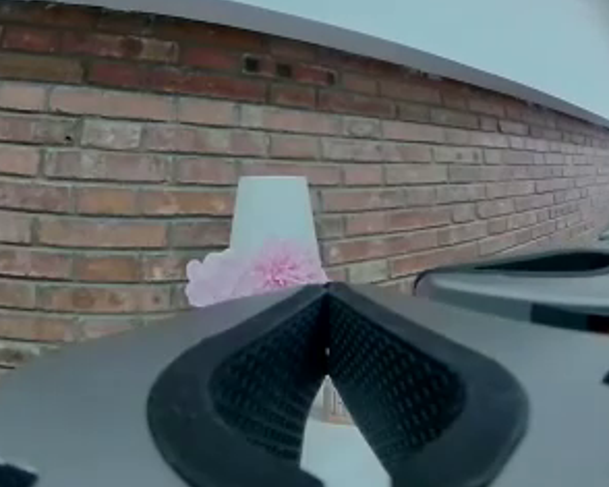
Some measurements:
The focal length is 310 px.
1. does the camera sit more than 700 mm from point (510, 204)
Yes
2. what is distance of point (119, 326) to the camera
I'd estimate 549 mm.
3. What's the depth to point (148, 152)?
It's about 526 mm away.
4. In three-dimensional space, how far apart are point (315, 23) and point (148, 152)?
approx 398 mm
